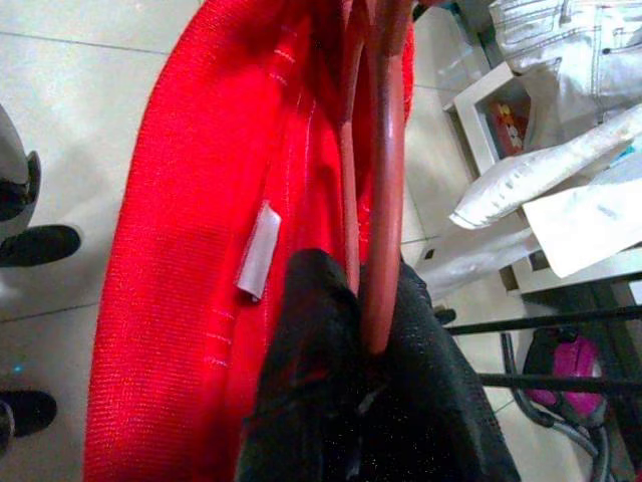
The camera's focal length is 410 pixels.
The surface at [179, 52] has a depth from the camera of 0.102 m.
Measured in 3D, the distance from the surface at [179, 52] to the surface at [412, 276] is 0.080 m.
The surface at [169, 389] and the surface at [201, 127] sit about 0.065 m from each other.
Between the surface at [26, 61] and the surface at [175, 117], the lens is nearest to the surface at [175, 117].
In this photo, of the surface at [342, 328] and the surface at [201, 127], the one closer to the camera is the surface at [342, 328].
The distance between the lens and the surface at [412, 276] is 0.080 m.
